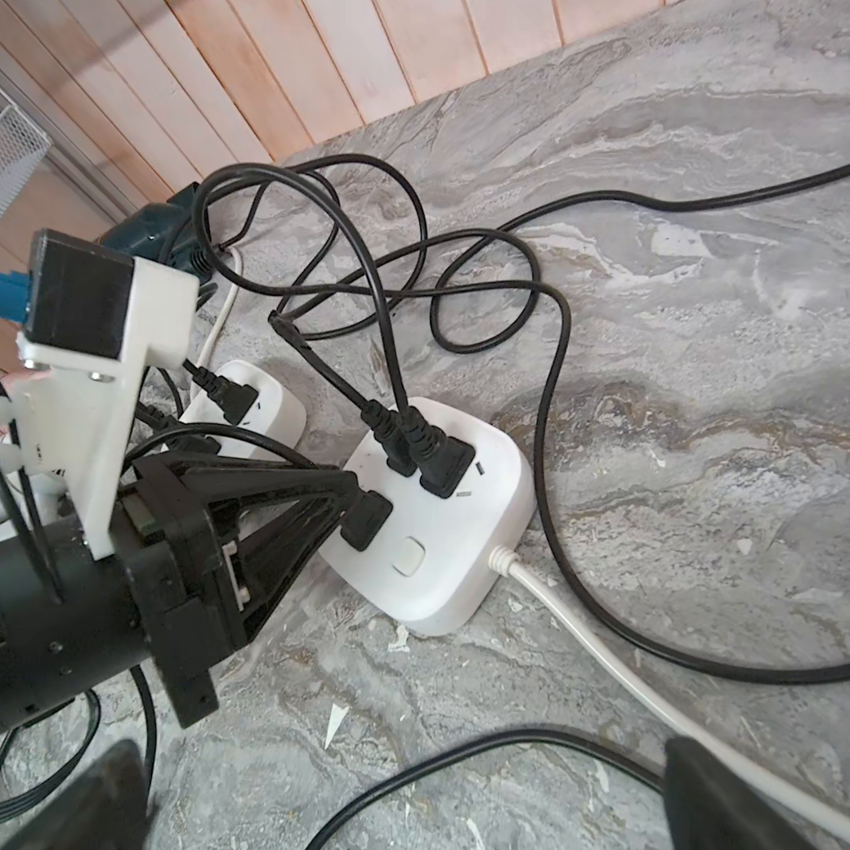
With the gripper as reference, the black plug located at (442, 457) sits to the right.
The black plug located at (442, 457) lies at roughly 26.3 cm from the camera.
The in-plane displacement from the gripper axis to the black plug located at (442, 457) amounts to 1.4 cm right and 2.9 cm down.
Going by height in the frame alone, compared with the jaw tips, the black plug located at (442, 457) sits higher.
